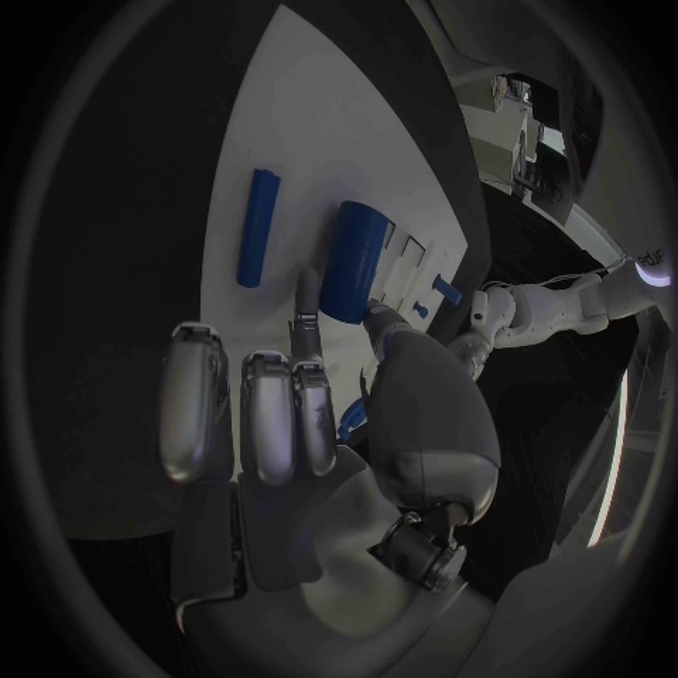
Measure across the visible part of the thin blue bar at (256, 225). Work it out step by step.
Actual size ≈ 5.2 cm
Edge pixels: (244, 287), (268, 171)
Size in pixels = √((268 - 244)² + (287 - 171)²) = 118 px
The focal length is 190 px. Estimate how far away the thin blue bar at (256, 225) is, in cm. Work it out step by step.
Depth = focal length × actual size / size in pixels = 190 × 5.2 / 118 = 8.4 cm
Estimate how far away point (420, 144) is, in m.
0.133
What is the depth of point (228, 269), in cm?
10.1
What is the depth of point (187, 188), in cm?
6.9
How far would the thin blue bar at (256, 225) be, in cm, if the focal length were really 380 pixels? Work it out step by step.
Depth = focal length × actual size / size in pixels = 380 × 5.2 / 118 = 16.7 cm
